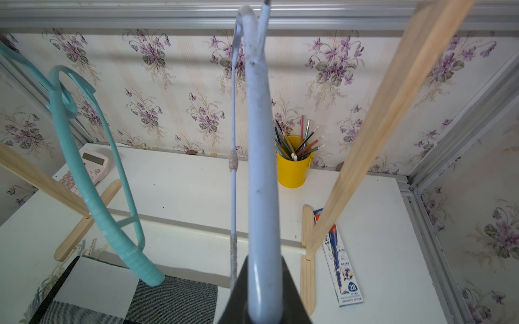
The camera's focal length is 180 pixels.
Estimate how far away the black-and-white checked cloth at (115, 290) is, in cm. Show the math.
Actual size: about 34.2 cm
Endpoints: (51, 290), (217, 290)
Size in pixels = 217 - 51 = 166 px
Depth = focal length * actual size / size in pixels = 180 * 34.2 / 166 = 37.1 cm
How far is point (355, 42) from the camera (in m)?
0.371
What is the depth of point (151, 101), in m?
0.559
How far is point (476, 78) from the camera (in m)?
0.374
